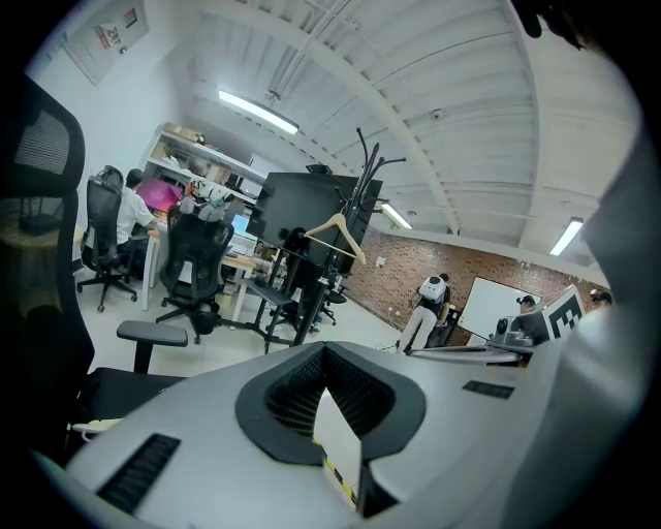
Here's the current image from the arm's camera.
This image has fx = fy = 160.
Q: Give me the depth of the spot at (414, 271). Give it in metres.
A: 3.893 metres.
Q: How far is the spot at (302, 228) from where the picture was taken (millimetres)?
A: 1186 millimetres.
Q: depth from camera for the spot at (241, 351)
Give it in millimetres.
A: 1175 millimetres.
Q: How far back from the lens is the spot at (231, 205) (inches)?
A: 65.8 inches.
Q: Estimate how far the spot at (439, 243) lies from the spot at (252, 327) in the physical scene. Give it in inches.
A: 175.6 inches.
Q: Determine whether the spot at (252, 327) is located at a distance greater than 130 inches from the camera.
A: Nope.
